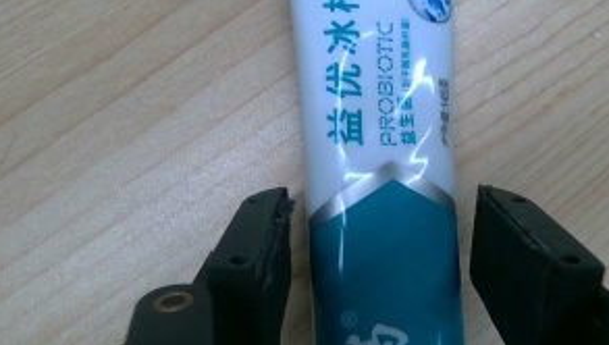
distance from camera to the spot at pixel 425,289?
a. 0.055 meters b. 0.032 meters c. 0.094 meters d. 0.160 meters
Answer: c.
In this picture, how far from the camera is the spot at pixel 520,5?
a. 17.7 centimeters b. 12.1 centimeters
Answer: b.
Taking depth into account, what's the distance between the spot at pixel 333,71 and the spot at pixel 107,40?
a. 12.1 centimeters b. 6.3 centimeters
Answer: b.
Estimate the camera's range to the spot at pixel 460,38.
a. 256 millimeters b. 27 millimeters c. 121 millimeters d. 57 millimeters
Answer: c.
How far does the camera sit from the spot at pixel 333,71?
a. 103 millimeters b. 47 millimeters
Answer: a.
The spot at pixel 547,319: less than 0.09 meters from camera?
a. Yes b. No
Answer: a.
